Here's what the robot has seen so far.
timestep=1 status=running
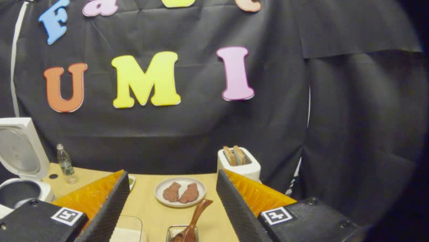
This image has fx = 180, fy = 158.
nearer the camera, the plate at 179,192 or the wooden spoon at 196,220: wooden spoon
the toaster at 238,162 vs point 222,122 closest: toaster at 238,162
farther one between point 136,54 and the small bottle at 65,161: point 136,54
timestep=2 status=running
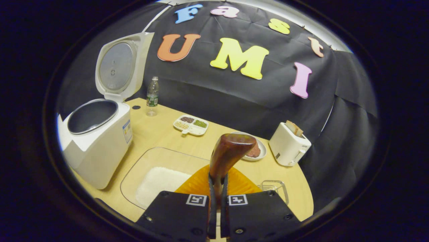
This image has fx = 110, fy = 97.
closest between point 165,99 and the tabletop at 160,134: tabletop at 160,134
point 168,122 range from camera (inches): 19.9
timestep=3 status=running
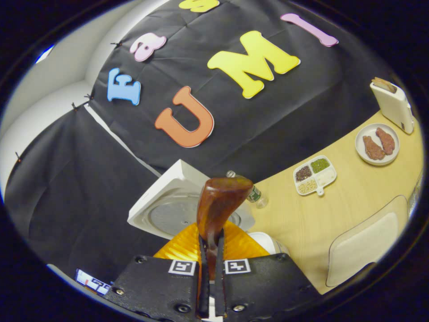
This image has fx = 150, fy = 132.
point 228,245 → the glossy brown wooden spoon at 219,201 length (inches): 1.8
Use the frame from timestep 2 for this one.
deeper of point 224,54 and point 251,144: point 224,54
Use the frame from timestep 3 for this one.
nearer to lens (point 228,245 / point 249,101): point 228,245
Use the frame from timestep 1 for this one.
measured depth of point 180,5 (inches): 31.1
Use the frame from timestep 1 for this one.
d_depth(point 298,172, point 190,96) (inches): 6.4
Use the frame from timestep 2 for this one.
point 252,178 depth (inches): 12.1
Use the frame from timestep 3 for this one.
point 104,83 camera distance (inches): 25.4
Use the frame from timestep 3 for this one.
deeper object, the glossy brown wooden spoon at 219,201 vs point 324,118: point 324,118
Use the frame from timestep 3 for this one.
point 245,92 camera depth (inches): 22.9
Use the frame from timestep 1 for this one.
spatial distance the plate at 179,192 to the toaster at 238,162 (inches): 10.5
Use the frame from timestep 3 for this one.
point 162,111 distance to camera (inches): 28.0
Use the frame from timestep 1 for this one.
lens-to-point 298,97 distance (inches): 37.5
